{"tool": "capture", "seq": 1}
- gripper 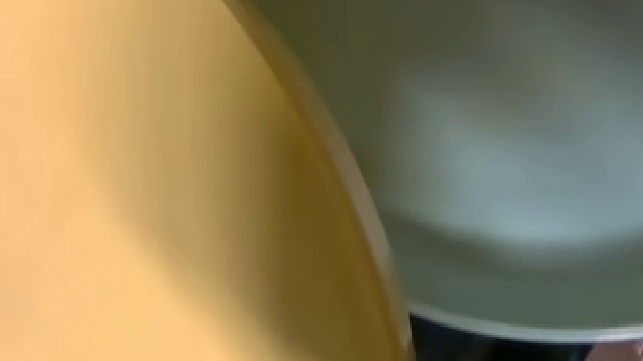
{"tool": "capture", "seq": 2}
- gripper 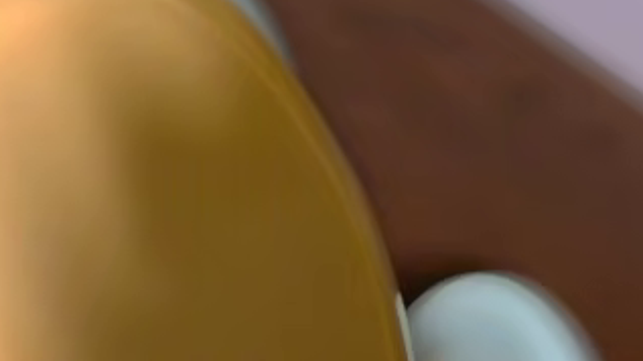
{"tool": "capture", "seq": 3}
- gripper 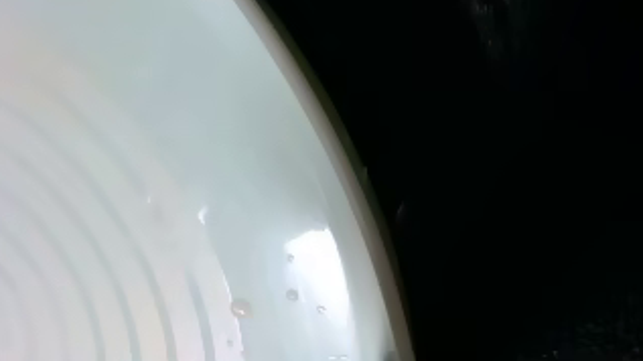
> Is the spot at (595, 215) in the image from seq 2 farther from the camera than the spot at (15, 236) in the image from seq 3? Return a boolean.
True
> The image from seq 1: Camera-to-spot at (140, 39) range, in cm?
12.1 cm.
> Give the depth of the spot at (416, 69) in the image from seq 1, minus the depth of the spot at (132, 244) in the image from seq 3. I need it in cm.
5.1 cm.
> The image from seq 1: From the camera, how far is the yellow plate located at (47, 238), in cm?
14.3 cm.
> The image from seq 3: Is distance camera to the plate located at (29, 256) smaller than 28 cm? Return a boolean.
True
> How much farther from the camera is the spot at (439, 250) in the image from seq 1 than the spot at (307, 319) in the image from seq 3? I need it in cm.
5.4 cm.
